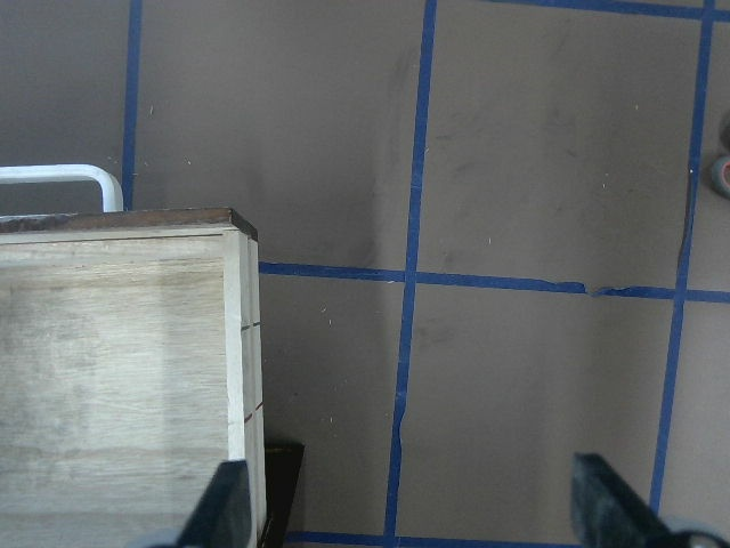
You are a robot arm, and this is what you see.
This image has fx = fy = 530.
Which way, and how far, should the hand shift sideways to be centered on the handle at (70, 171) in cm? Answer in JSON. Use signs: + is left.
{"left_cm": 19.0}
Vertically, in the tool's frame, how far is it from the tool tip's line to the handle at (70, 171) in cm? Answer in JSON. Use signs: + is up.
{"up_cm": 10.3}
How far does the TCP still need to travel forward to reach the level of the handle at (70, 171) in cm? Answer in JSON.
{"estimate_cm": 16.2}
